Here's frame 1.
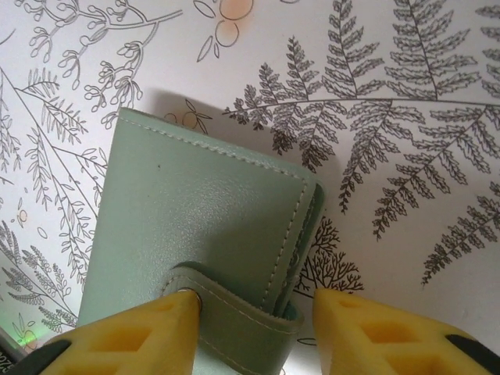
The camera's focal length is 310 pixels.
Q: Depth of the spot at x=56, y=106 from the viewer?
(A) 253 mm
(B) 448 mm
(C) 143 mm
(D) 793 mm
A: C
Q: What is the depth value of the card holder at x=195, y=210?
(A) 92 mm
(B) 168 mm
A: A
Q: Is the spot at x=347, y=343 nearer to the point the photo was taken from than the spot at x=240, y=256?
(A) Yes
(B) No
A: A
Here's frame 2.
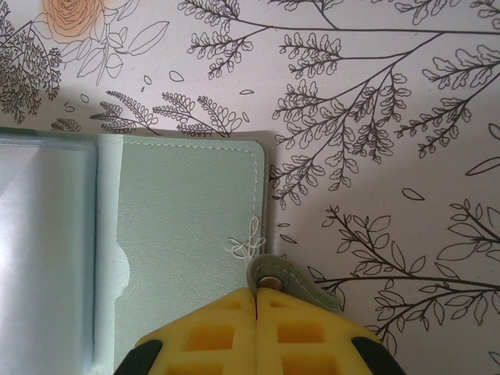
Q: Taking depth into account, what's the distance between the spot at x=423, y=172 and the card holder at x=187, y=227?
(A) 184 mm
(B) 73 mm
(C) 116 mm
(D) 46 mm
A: B
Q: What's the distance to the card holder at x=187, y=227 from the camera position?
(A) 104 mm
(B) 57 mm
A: A
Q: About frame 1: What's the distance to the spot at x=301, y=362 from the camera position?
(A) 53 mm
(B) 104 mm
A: B
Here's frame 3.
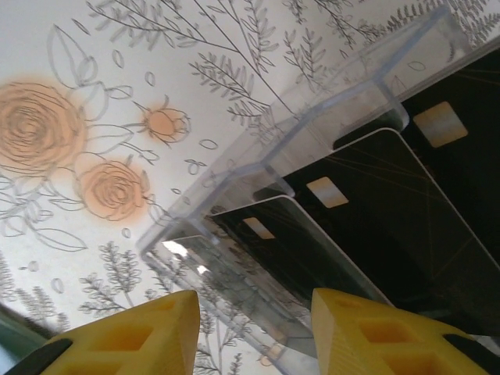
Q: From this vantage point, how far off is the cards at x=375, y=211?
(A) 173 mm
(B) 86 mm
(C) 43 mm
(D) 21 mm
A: B
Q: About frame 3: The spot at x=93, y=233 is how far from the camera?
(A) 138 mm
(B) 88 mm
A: A
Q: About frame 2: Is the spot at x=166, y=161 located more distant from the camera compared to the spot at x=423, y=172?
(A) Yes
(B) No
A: A
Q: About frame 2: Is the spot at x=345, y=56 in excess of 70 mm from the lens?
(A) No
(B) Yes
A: B
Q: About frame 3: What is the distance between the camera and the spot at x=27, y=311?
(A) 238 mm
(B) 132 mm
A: B
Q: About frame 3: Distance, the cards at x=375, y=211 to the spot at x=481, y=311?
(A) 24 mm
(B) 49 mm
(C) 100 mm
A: B
